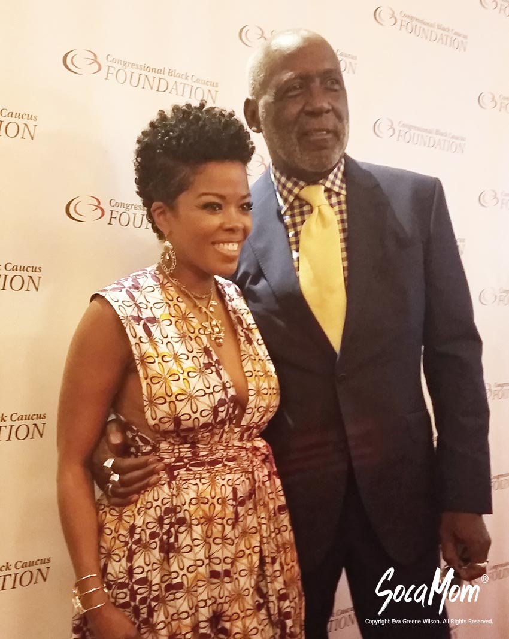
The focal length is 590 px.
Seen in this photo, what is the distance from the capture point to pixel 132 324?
1146 mm

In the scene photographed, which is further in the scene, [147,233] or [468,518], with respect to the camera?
[147,233]

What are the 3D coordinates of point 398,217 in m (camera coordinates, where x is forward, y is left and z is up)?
(1.36, -0.33, 0.23)

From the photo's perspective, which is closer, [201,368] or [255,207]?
[201,368]

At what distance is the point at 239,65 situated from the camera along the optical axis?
1.74m

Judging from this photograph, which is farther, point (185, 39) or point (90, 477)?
point (185, 39)

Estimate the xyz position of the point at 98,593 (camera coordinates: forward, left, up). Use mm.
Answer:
(1103, 290, -509)

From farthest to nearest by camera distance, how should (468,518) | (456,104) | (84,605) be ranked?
(456,104) > (468,518) > (84,605)

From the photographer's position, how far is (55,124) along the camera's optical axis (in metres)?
1.51

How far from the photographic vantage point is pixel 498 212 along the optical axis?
7.38 ft

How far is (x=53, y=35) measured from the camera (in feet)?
4.90

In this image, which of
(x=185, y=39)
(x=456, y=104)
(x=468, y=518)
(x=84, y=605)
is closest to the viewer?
(x=84, y=605)

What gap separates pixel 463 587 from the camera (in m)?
2.21

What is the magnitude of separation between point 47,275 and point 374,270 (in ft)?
2.71

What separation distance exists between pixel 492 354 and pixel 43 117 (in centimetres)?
175

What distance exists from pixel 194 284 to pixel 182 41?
795 millimetres

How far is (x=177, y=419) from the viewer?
1146 mm

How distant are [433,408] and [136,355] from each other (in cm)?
72

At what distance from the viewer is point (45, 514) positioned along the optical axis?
1.54 m

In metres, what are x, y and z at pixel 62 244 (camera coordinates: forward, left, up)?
(1.54, 0.50, 0.20)

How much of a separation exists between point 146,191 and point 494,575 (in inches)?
78.9

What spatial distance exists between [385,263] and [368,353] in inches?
8.2

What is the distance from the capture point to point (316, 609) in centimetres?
139
